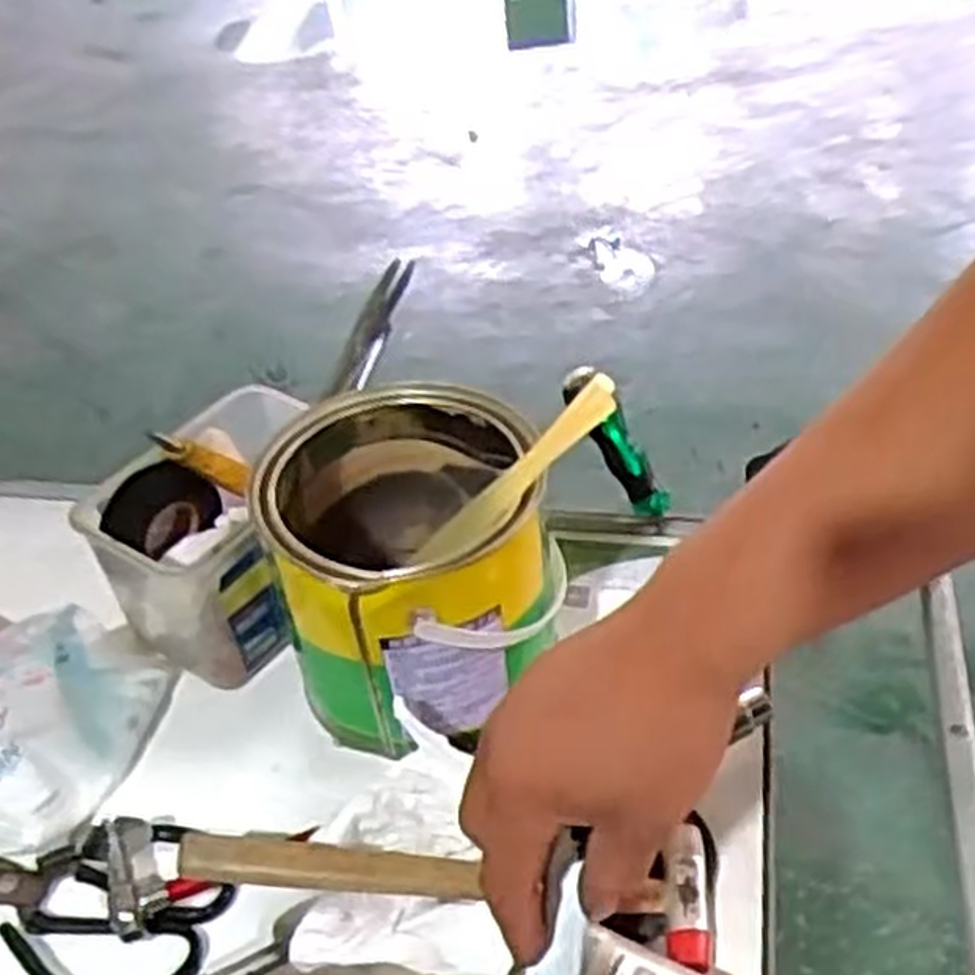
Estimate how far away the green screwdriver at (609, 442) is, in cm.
80.4
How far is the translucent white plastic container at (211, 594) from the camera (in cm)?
71.9
